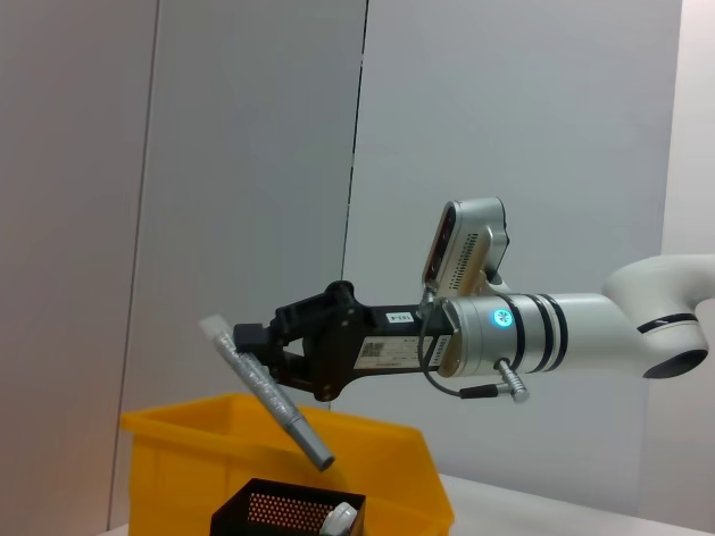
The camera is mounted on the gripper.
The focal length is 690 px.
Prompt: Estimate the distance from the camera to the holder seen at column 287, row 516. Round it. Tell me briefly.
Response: That's 42 cm.

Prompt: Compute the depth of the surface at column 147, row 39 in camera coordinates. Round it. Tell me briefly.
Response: It's roughly 60 cm from the lens.

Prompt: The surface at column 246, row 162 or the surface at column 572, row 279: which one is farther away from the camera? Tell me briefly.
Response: It would be the surface at column 572, row 279.

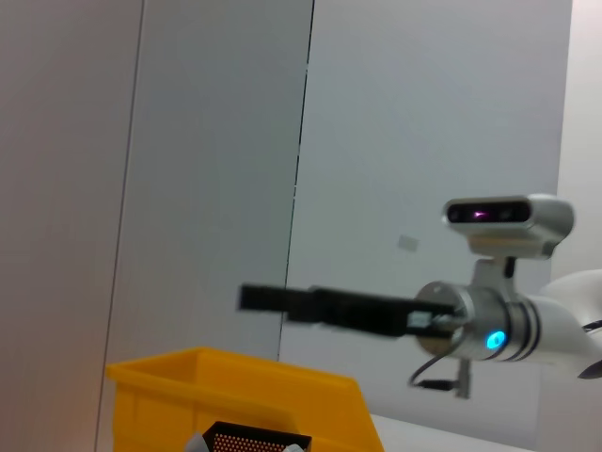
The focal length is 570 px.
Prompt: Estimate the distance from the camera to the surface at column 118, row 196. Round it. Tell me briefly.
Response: That's 60 cm.

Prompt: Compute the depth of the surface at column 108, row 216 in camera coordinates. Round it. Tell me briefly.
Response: It's roughly 59 cm from the lens.

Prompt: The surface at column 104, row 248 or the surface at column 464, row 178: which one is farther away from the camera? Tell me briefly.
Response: It would be the surface at column 464, row 178.

